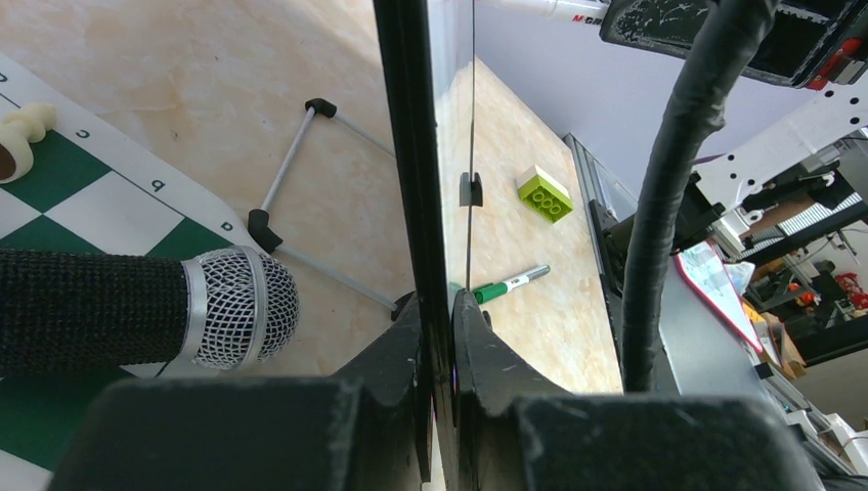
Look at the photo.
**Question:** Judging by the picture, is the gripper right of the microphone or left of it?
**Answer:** right

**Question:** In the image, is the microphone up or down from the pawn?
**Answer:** down

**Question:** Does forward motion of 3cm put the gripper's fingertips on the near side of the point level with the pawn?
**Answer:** yes

